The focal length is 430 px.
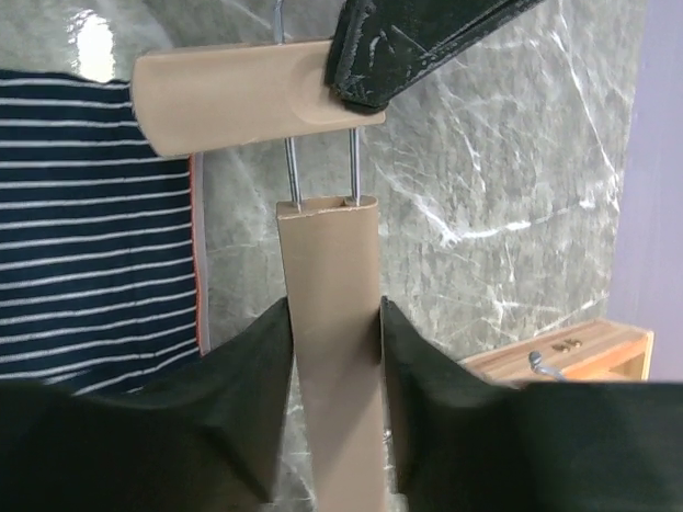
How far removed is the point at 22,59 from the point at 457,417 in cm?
17.0

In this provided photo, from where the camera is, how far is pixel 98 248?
0.508ft

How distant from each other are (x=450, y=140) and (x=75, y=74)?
0.646 ft

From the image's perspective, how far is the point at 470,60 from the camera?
0.266 meters

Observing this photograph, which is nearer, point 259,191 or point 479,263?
point 259,191

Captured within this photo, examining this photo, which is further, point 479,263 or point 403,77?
point 479,263

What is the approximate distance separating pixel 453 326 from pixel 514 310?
0.245 ft

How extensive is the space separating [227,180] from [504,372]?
0.696 ft

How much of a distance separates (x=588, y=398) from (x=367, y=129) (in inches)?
8.21

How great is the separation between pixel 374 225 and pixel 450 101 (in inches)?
6.68

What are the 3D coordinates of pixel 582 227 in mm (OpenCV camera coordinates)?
(219, -26, 384)

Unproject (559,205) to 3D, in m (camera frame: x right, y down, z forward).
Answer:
(0.182, -0.042, 0.354)

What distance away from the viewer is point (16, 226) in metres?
0.143

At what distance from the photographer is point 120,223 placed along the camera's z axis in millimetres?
158

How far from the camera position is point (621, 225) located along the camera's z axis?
0.430 meters

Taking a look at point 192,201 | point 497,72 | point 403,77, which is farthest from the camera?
point 497,72

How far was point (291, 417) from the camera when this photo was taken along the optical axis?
22.2 cm

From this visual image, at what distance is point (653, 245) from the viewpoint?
40.8cm

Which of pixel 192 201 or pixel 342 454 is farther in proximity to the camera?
pixel 192 201

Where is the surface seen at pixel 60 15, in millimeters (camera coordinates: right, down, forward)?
(-93, -80, 144)

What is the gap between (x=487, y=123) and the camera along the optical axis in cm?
28.4

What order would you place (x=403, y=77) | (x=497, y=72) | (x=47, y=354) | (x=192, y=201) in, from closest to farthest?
(x=403, y=77), (x=47, y=354), (x=192, y=201), (x=497, y=72)

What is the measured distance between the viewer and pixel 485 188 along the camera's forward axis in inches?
11.49
